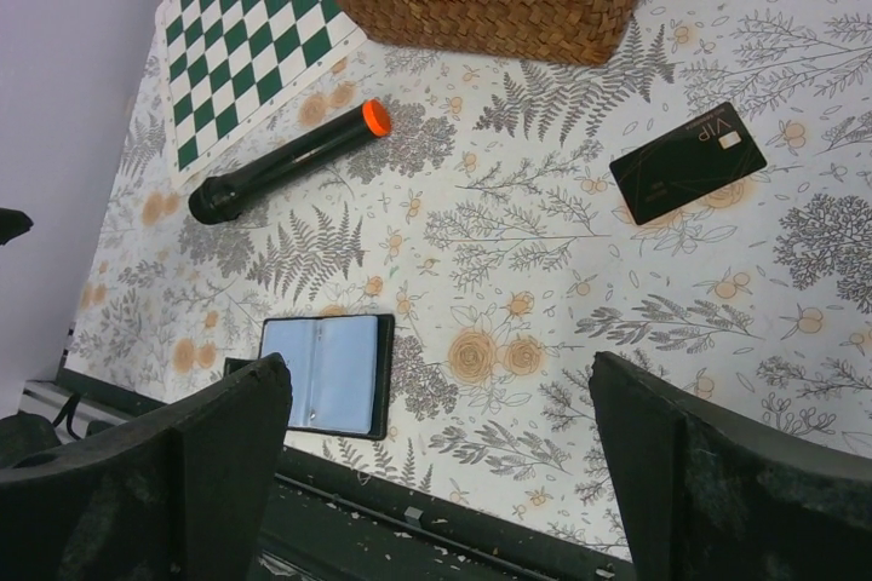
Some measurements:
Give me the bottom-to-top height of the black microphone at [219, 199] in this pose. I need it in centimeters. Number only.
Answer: 4.6
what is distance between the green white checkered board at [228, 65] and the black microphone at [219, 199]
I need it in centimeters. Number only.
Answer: 22.2
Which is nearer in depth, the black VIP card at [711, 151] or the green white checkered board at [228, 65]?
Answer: black VIP card
